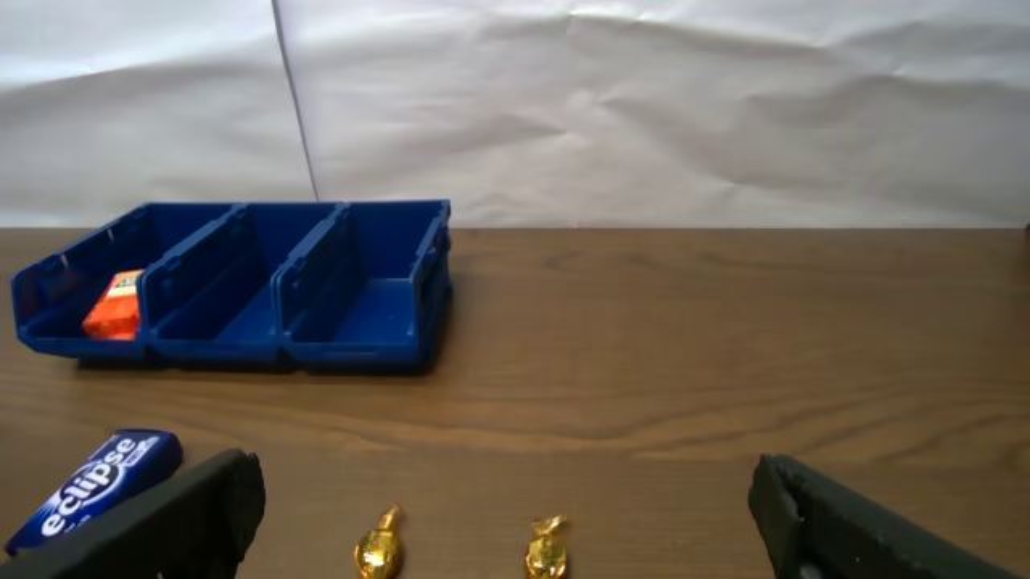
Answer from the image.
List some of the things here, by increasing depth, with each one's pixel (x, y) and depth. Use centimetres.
1. blue eclipse gum pack: [131, 462], 29.3 cm
2. orange snack packet: [116, 314], 39.9 cm
3. blue plastic bin: [324, 285], 41.7 cm

